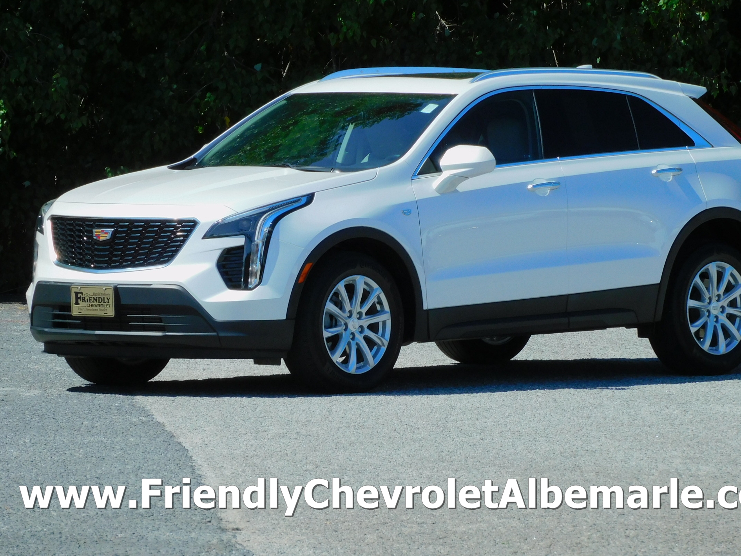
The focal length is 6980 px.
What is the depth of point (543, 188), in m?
36.083
